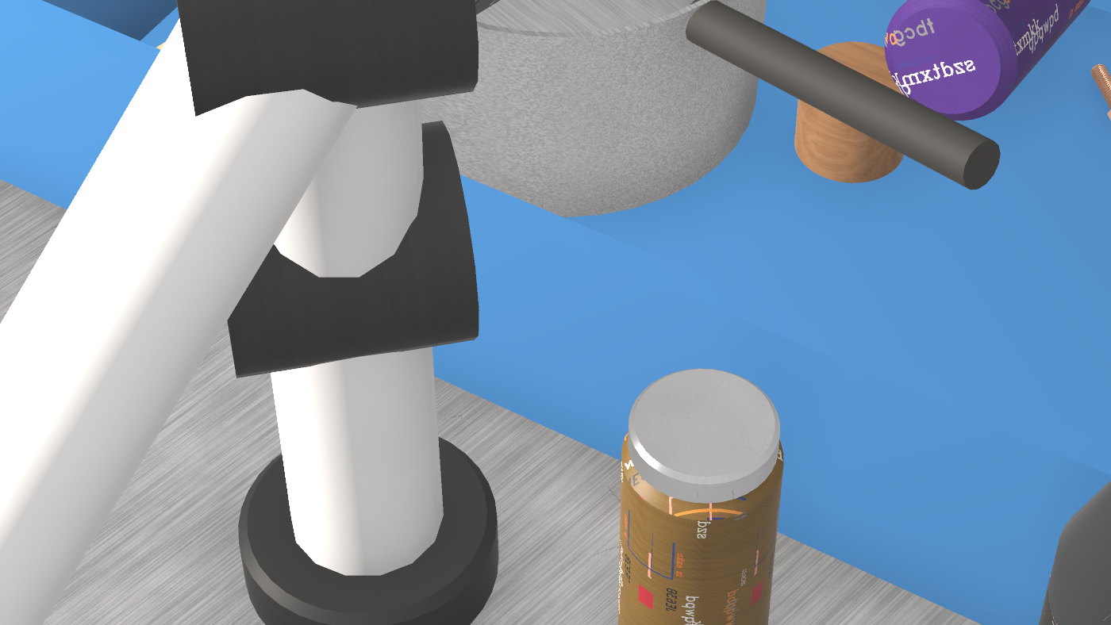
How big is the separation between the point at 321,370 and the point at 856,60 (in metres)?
0.392

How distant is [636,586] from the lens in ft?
3.063

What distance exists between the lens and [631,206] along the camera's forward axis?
1.152 metres

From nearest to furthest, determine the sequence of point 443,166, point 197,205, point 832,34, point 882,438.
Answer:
point 197,205, point 443,166, point 882,438, point 832,34

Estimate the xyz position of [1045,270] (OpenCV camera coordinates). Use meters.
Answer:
(0.228, -0.019, 1.123)

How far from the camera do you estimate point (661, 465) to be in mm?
876

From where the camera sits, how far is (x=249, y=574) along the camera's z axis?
0.975m

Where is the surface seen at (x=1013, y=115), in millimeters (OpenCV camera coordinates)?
(227, -98, 1196)

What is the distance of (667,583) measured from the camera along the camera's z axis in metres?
0.917

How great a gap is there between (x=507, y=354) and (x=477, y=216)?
0.079m

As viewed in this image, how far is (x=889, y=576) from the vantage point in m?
1.002

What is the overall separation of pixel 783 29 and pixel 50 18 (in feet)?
1.254

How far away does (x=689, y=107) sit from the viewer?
3.681 feet

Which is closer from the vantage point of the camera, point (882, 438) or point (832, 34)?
point (882, 438)

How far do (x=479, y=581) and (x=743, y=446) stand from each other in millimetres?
151

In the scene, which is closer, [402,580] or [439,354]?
[402,580]

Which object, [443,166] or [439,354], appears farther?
[439,354]

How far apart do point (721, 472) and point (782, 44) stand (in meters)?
0.248

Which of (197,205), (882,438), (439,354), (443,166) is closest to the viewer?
(197,205)

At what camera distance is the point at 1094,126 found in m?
1.190

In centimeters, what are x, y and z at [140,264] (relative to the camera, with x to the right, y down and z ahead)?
(-12.8, -1.5, 74.2)

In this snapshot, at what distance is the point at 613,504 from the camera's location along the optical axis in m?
1.035

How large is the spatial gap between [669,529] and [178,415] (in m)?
0.277
